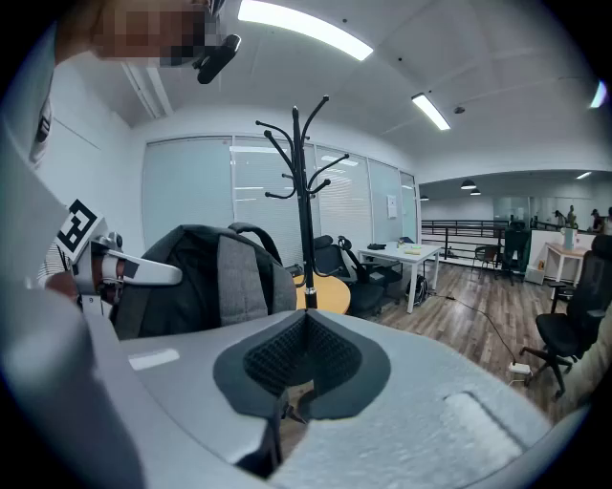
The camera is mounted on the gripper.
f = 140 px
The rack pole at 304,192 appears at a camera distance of 19.6 in.
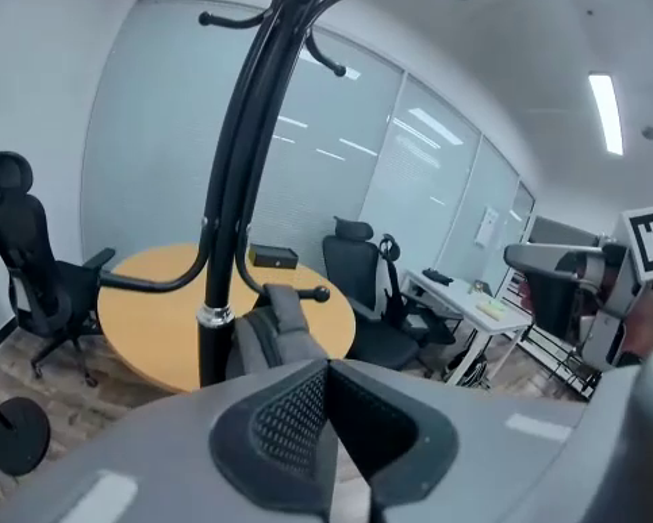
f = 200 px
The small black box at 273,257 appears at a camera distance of 39.6 in.
